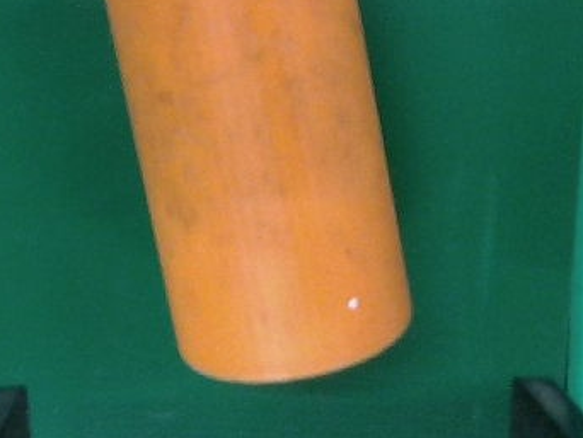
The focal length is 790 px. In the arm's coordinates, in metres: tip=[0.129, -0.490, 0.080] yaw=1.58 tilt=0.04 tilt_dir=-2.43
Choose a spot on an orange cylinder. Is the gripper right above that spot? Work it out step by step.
Orange cylinder: pixel (254, 133)
Spot straight below the gripper: (261, 366)
Gap right in the picture ≈ -0.001 m
Gap up in the picture ≈ 0.057 m
Picture right, in the arm's axes = (cos(yaw), sin(yaw)) = (cos(1.58), sin(1.58)) = (-0.009, 1.000)
Picture up, in the arm's axes = (-sin(yaw), cos(yaw)) = (-1.000, -0.009)
Move = gap right · picture right + gap up · picture up = -0.001 · (-0.009, 1.000) + 0.057 · (-1.000, -0.009) = (-0.057, -0.002) m
New position = tip + move = (0.129, -0.490) + (-0.057, -0.002) = (0.072, -0.492) m
Distance to move = √((-0.057)² + (-0.002)²) = 0.057 m
Lined up (within 0.02 m)? 0.057 ≥ 0.02, so no
